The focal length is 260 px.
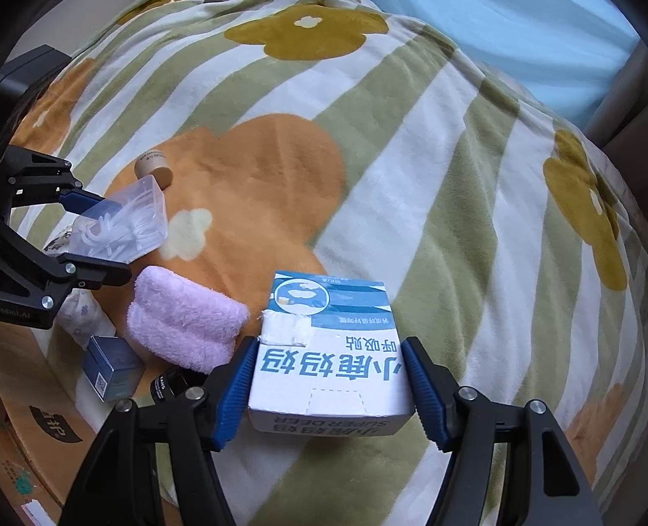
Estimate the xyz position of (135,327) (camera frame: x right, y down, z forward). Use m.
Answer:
(-0.119, 0.039, 0.129)

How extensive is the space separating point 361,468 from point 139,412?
0.128 meters

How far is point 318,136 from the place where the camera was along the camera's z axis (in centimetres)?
21.7

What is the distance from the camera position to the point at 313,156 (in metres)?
0.211

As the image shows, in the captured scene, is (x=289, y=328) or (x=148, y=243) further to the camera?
(x=148, y=243)

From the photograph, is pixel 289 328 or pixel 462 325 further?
pixel 462 325

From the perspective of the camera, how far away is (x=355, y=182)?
0.206 m

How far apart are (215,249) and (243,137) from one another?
11.4 centimetres

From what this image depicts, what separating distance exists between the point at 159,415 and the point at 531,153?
1.425ft

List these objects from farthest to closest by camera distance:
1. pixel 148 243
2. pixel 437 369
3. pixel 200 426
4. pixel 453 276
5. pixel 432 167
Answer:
pixel 432 167
pixel 453 276
pixel 148 243
pixel 437 369
pixel 200 426

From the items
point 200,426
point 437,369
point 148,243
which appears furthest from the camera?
point 148,243

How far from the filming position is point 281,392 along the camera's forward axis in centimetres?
8.8

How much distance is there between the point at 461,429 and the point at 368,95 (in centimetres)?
29.8

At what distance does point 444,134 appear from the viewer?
24.0 centimetres

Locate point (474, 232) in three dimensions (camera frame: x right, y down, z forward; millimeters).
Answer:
(130, -28, 198)

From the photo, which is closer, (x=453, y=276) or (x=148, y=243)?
(x=148, y=243)

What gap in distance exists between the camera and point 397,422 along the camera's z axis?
8.7cm

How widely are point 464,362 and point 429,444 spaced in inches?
2.45

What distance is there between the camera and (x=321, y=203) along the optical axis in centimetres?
19.8

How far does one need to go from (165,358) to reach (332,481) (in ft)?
0.413

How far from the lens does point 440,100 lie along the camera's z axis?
0.853ft

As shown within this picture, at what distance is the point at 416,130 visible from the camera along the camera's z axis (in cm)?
23.6

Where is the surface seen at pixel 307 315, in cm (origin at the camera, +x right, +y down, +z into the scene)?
(-0.7, 2.4, 11.6)
